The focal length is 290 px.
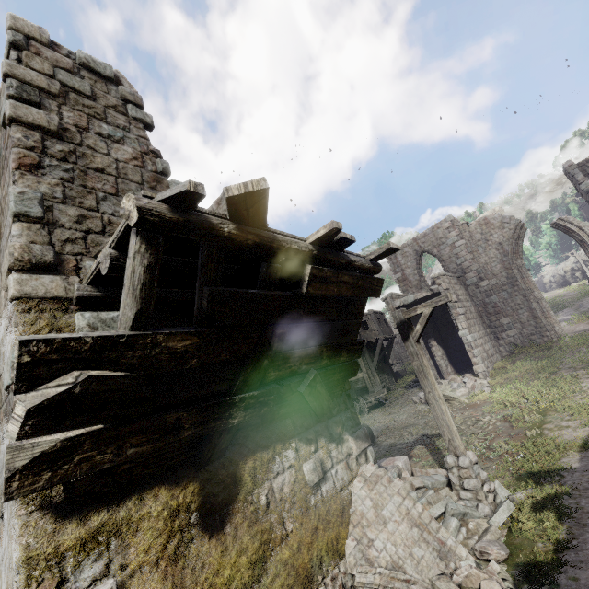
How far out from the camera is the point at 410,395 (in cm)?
2117

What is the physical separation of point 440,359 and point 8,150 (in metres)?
23.2

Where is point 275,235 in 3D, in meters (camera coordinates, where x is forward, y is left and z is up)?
(4.05, 0.26, 0.82)

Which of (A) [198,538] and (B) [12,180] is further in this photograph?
(B) [12,180]

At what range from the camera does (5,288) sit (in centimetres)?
379

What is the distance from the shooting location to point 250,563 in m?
3.94

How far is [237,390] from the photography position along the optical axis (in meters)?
4.16

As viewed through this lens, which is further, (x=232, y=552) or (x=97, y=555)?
(x=232, y=552)

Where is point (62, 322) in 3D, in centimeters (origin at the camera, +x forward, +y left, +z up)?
(359, 283, -34)

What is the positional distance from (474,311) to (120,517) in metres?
22.0

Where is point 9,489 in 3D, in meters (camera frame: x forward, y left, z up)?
(2.53, 2.45, -1.67)

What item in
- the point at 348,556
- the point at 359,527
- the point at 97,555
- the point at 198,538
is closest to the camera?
the point at 97,555

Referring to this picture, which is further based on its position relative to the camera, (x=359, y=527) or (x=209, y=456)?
(x=359, y=527)

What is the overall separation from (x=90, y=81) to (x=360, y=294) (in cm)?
661

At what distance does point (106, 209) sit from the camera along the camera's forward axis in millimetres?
4660

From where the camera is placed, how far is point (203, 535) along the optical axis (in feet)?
12.1

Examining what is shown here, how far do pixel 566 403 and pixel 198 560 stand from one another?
38.7 feet

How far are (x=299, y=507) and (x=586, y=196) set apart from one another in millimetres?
27857

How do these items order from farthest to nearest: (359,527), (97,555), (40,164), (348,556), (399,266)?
(399,266) > (359,527) > (348,556) > (40,164) > (97,555)

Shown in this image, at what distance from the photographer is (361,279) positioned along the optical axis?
19.6 ft

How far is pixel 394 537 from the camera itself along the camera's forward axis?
5.29 m

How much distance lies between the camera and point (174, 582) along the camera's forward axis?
3295 mm

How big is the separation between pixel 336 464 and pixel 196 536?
3.02 meters
